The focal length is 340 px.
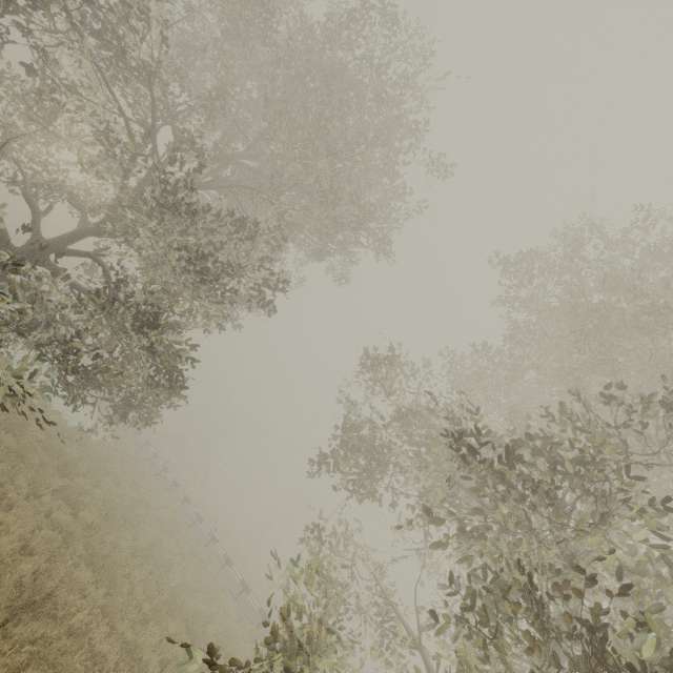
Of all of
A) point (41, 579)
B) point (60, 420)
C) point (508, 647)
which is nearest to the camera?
point (508, 647)

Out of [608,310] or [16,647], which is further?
[608,310]

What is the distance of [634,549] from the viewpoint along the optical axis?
5.46 m

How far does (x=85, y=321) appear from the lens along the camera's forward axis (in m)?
6.90

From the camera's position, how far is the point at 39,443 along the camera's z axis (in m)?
11.7

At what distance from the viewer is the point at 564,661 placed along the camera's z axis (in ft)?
23.0

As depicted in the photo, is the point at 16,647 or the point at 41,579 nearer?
the point at 16,647

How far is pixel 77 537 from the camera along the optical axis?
8.33 meters

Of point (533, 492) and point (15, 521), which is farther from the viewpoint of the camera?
point (15, 521)

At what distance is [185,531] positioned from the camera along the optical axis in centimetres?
1948

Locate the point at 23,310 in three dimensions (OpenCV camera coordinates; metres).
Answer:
(-6.54, -0.54, 7.03)

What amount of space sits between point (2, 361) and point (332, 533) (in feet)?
48.2

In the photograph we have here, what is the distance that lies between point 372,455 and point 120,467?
15543 mm

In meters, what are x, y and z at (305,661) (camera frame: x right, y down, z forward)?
(-0.38, 3.97, 4.11)

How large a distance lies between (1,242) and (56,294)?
3.98 meters

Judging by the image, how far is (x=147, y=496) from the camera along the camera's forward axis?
17.8 m

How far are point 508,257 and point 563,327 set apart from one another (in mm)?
3275

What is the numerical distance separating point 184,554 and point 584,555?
55.7ft

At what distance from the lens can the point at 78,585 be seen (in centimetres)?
740

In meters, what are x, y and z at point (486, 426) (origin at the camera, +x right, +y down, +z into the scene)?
(2.46, 1.48, 5.52)

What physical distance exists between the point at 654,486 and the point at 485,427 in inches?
340

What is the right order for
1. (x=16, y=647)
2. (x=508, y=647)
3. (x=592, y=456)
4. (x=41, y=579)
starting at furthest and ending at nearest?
(x=41, y=579) → (x=16, y=647) → (x=592, y=456) → (x=508, y=647)

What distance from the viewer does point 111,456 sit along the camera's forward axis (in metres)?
16.7
